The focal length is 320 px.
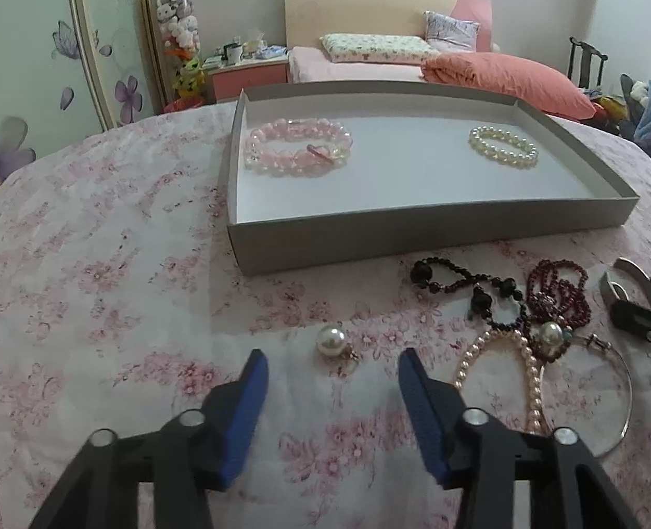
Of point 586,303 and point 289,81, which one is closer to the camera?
point 586,303

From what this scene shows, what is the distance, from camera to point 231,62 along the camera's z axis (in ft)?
5.049

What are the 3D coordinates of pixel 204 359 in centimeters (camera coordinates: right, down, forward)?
(-5.4, 4.1, 12.9)

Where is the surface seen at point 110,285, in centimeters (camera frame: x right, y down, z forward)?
(-12.6, 1.1, 15.6)

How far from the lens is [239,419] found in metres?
0.078

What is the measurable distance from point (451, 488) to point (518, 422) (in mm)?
70

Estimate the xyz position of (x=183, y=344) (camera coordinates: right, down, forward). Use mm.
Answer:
(-65, 36, 134)

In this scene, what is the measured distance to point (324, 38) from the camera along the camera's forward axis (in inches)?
63.06

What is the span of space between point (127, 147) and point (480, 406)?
37.0cm

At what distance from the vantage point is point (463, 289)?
15.3cm

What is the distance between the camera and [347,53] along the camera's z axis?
144.2 centimetres

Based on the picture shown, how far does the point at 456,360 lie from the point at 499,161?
0.200 meters

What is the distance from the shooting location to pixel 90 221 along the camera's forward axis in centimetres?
19.7

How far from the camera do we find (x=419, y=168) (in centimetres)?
22.6

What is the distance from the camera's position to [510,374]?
121mm

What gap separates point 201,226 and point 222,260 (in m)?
0.035

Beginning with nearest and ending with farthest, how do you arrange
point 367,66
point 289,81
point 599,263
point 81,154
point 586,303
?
point 586,303
point 599,263
point 81,154
point 367,66
point 289,81

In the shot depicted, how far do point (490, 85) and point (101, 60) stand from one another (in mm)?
1643

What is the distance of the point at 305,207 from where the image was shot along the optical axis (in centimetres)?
19.3

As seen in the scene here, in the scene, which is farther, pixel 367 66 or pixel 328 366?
pixel 367 66

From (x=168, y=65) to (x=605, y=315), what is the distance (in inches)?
89.05

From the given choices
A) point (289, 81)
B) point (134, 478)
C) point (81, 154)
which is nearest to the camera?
point (134, 478)

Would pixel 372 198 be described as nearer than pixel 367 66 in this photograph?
Yes
